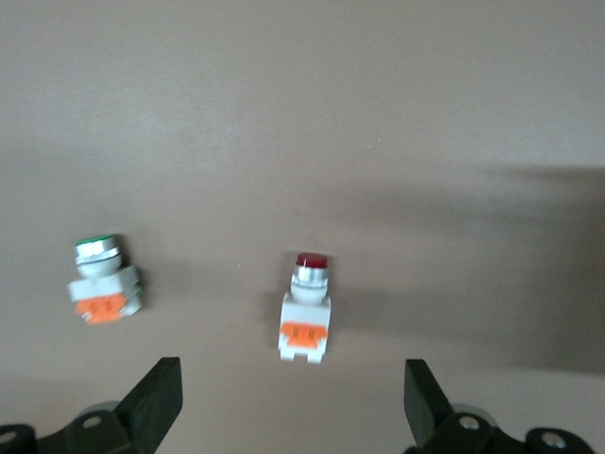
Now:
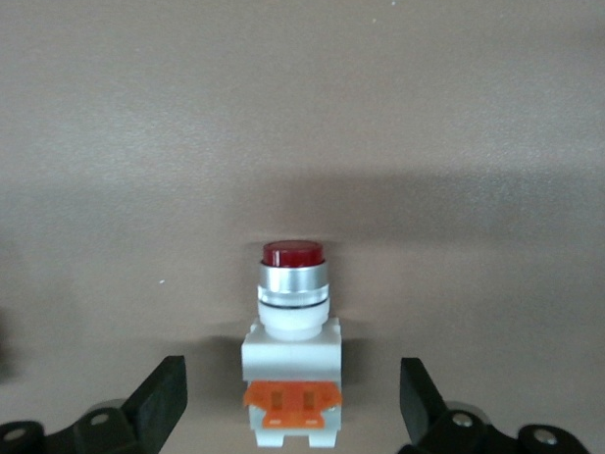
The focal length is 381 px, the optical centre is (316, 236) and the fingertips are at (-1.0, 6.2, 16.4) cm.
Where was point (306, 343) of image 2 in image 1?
[313, 306]
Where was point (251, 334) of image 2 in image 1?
[285, 299]
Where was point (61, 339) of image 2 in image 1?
[179, 291]
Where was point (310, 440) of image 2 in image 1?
[308, 356]
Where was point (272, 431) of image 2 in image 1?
[290, 348]
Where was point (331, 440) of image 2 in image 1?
[319, 357]
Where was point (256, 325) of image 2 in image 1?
[288, 294]
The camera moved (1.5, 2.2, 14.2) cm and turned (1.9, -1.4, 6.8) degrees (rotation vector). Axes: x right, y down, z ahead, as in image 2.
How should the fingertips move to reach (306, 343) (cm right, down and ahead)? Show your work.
In image 1: (313, 306)
Lens distortion: small
Without the rotation = (313, 306) rotated by (-1.9, 1.4, -6.8) degrees = (331, 318)
Shift in x = 331 - 306 = 25 px
Pixels from centre = 331 - 316 = 15 px
Depth = (focal length · move right - pixels from centre · move ahead) / shift = (381 · 1.5 - 15 · 14.2) / 25 = (571.5 - 213) / 25 = 358.5 / 25 = 14.3 cm
Right of the camera = (x - centre x) · depth / focal length = (306 - 316) · 14.3 / 381 = -0.4 cm
Down from the camera = (y - centre y) · depth / focal length = (343 - 236) · 14.3 / 381 = 4.0 cm
Offset = (right, down, depth) - fingertips = (-0.4, 4.0, 14.3) - (-1.0, 6.2, 16.4) = (0.6, -2.2, -2.1) cm
Would closing now pinch that exact spot? no
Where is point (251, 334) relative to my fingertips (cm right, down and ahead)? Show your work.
In image 1: (285, 299)
Lens distortion: small
Without the rotation = (285, 299) rotated by (-1.9, 1.4, -6.8) degrees = (303, 315)
Shift in x = 303 - 251 = 52 px
Pixels from centre = 303 - 316 = -13 px
Depth = (focal length · move right - pixels from centre · move ahead) / shift = (381 · 1.5 - (-13) · 14.2) / 52 = (571.5 - (-184.6)) / 52 = 756.1 / 52 = 14.5 cm
Right of the camera = (x - centre x) · depth / focal length = (251 - 316) · 14.5 / 381 = -2.5 cm
Down from the camera = (y - centre y) · depth / focal length = (334 - 236) · 14.5 / 381 = 3.7 cm
Offset = (right, down, depth) - fingertips = (-2.5, 3.7, 14.5) - (-1.0, 6.2, 16.4) = (-1.5, -2.5, -1.9) cm
Would closing now pinch that exact spot? no
